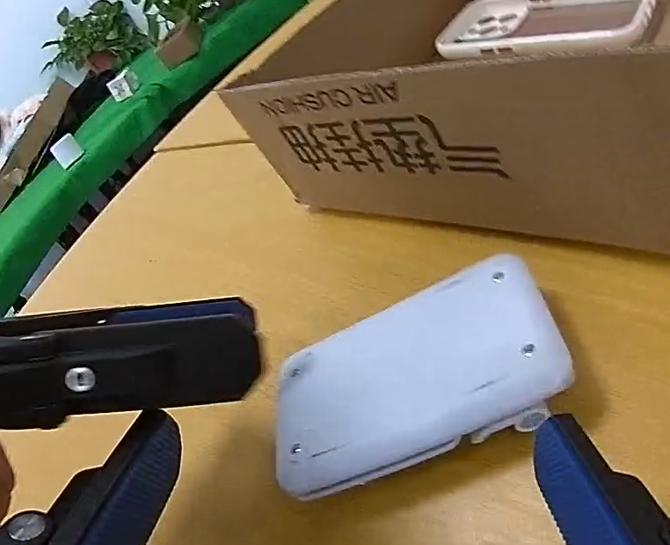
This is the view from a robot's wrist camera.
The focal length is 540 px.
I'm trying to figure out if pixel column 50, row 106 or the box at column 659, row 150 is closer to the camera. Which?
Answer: the box at column 659, row 150
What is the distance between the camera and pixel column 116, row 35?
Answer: about 73.9 inches
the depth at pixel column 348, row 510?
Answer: about 7.0 inches
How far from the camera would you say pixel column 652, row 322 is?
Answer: about 6.3 inches
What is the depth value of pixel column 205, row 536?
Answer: about 8.0 inches
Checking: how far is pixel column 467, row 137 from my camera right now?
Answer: about 7.5 inches
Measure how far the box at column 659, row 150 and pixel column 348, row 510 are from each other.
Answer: about 6.2 inches
